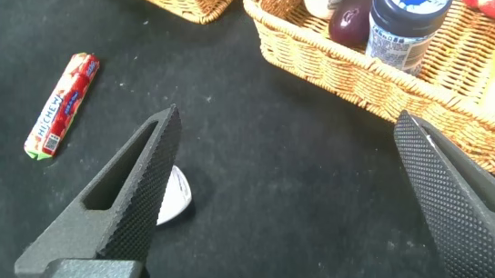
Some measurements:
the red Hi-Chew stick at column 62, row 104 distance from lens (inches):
13
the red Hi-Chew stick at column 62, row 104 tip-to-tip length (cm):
13
